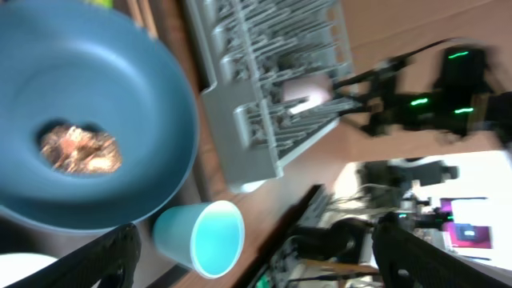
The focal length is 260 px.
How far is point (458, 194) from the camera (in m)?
2.737
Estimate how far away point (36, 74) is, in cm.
22.8
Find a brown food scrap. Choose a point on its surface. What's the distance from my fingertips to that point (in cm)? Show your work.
Where the fingertips would meet: pixel (255, 236), depth ≈ 9.5 cm
Brown food scrap: pixel (81, 151), depth ≈ 23.0 cm
Ahead = object depth − fingertip depth = 23.0 − 9.5 = 13.5 cm
Right of the fingertips ≈ -15.7 cm
Down from the fingertips ≈ -2.7 cm
Total distance = √(ahead² + right² + down²) = √(13.5² + (-15.7)² + (-2.7)²) = 20.9 cm
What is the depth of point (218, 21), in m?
0.345
